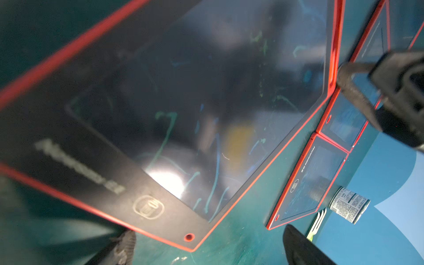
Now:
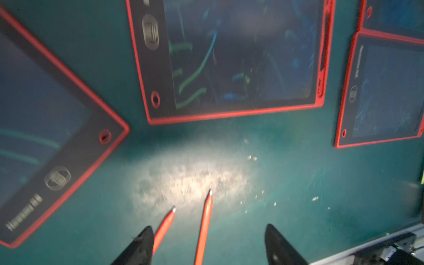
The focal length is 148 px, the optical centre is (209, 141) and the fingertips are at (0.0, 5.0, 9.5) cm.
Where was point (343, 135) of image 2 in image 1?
[276, 219]
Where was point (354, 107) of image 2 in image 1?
[291, 196]
